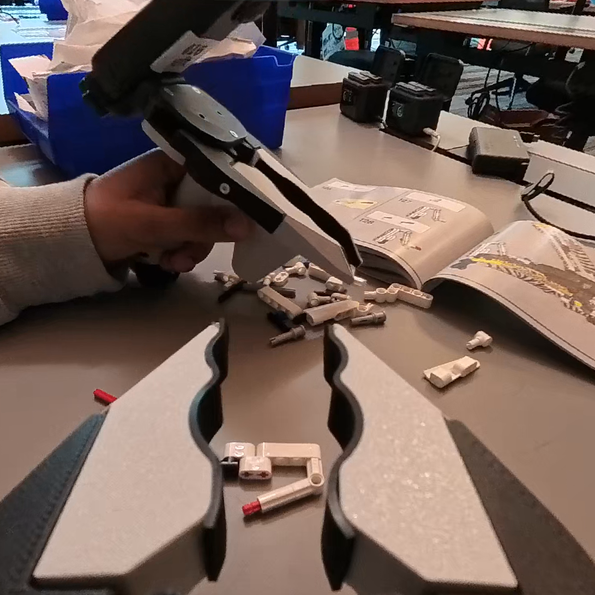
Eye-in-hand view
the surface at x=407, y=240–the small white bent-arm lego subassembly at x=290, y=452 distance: 8 inches
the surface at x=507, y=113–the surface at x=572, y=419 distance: 113 inches
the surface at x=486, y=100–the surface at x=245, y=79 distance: 102 inches
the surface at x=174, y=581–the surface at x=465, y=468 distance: 2 inches
